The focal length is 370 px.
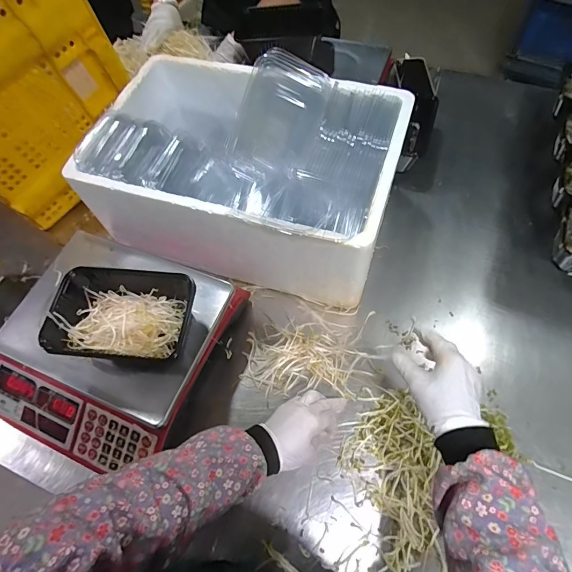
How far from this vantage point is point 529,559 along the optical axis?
11.32 inches

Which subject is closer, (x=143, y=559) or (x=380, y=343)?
(x=143, y=559)

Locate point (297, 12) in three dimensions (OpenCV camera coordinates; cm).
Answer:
(2.4, -60.6, 82.6)

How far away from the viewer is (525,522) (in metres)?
0.313

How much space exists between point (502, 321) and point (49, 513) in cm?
65.0

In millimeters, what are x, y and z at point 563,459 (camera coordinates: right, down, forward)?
(396, 247, 532)

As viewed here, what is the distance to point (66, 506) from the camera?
1.021 ft

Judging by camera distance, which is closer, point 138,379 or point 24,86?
point 138,379

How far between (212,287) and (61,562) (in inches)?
14.10

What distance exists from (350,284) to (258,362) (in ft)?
0.647

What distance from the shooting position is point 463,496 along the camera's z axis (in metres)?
0.335

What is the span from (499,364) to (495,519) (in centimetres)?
32.8

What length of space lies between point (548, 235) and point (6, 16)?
935 millimetres

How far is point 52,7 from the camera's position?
54.9 cm

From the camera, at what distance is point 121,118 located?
598mm

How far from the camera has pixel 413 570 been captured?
18.63 inches

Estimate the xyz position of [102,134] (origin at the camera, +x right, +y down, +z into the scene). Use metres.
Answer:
(-0.289, -0.238, 0.586)

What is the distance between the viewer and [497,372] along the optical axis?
0.584 metres

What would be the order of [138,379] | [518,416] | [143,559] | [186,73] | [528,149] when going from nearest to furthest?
[143,559]
[138,379]
[518,416]
[186,73]
[528,149]

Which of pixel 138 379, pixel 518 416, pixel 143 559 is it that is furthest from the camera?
pixel 518 416

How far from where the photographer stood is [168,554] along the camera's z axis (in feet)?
1.209

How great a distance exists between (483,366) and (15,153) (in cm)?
84.8

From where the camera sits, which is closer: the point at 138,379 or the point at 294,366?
the point at 138,379
